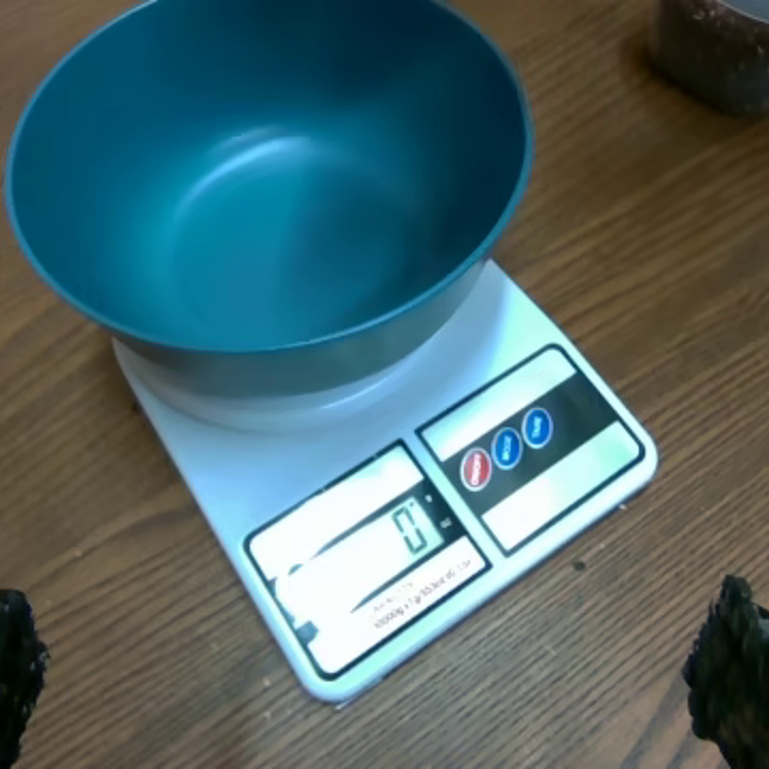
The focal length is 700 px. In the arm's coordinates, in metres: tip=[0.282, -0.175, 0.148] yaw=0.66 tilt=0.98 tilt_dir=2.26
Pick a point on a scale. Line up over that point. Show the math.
Scale: pixel (389, 490)
Where the gripper would land: (396, 724)
Error right in the image ≈ -0.002 m
Error up in the image ≈ 0.074 m
Image right, in the arm's axes = (cos(yaw), sin(yaw)) = (cos(0.66), sin(0.66)) = (0.790, 0.613)
Image up, in the arm's axes = (-sin(yaw), cos(yaw)) = (-0.613, 0.790)
Move = error right × image right + error up × image up = -0.002 × (0.790, 0.613) + 0.074 × (-0.613, 0.790) = (-0.047, 0.057) m
Target = tip + move = (0.282, -0.175) + (-0.047, 0.057) = (0.235, -0.118) m
Distance to move = √((-0.047)² + 0.057²) = 0.074 m
Lined up to begin with (within 0.02 m)? 0.074 ≥ 0.02, so no
